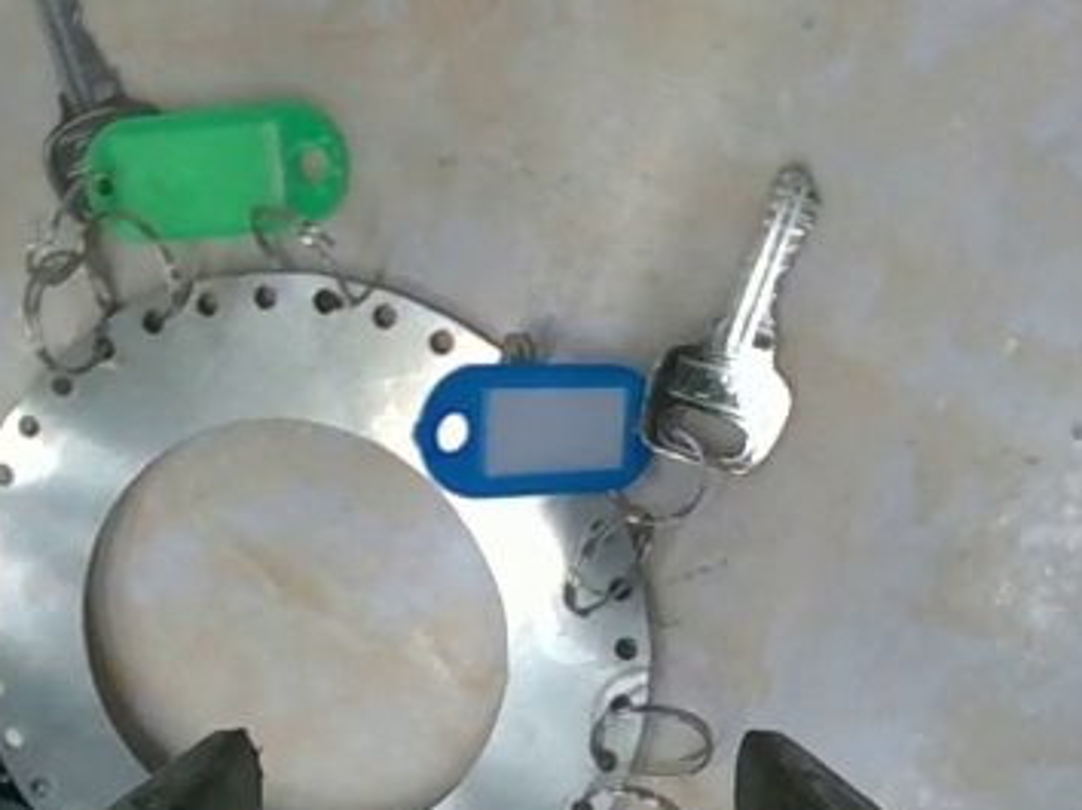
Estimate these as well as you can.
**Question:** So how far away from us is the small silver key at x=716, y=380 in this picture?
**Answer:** 232 millimetres

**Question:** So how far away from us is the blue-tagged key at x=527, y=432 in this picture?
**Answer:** 227 millimetres

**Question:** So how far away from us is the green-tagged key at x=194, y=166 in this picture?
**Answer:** 234 millimetres

